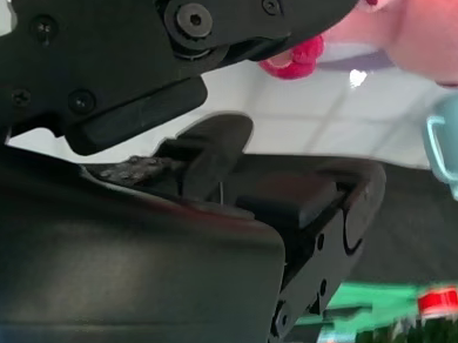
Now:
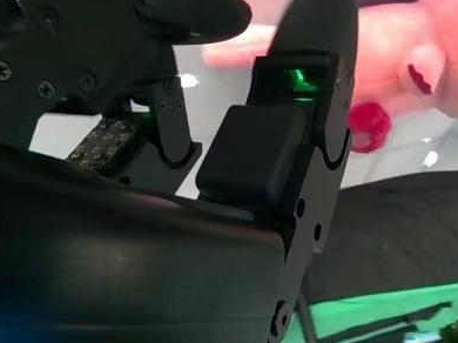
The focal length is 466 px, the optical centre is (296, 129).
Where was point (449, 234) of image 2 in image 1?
[386, 236]
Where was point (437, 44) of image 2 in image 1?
out of view
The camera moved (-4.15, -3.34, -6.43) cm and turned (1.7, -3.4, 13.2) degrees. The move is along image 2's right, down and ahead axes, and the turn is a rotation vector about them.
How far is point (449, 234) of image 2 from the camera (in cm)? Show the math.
Same point in image 1: (386, 236)
Lens distortion: small
Without the rotation = (386, 236) rotated by (-1.7, 3.4, -13.2) degrees = (440, 225)
Parallax in x = 440 - 449 = -9 px, too small to triangulate
Estimated depth ≈ 101.9 cm
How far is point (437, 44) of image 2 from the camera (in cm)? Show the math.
Same point in image 1: out of view, so can't triangulate
Estimated depth ≈ 27.8 cm
